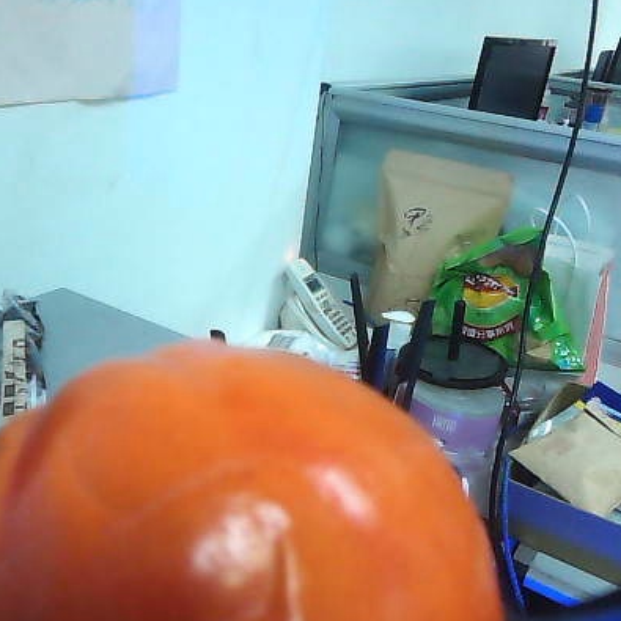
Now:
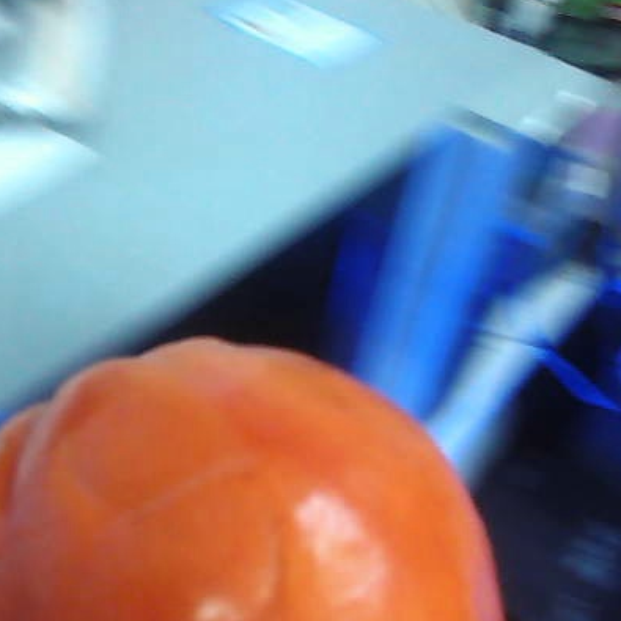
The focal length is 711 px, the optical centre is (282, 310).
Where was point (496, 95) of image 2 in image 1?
hidden
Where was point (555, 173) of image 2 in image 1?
hidden
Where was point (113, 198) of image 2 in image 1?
hidden
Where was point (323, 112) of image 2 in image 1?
hidden
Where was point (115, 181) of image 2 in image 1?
hidden
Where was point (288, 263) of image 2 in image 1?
out of view
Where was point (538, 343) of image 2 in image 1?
out of view
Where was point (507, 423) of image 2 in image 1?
out of view
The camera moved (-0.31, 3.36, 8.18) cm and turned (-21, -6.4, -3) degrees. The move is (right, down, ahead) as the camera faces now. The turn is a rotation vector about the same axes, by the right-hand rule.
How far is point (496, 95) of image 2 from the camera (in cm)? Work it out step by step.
Match in image 1: hidden, so can't triangulate
Depth by eye ≈ 29.6 cm
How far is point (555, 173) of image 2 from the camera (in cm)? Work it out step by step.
Match in image 1: hidden, so can't triangulate
Depth by eye ≈ 33.1 cm
